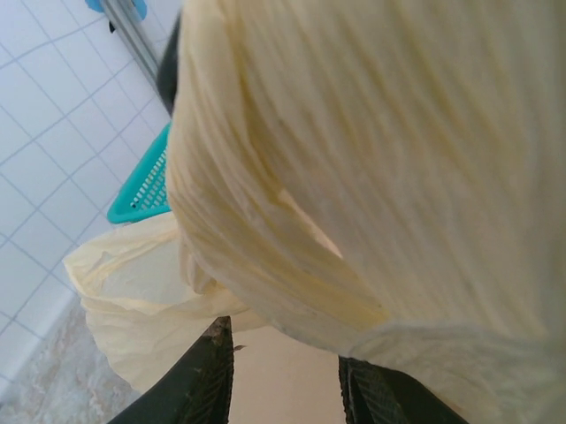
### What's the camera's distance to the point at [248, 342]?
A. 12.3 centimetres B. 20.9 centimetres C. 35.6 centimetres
C. 35.6 centimetres

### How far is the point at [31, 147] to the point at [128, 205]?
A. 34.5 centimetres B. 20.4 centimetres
B. 20.4 centimetres

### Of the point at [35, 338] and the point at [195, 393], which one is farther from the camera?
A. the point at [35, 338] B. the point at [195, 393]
A. the point at [35, 338]

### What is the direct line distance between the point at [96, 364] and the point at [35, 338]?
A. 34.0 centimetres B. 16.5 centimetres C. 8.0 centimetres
B. 16.5 centimetres

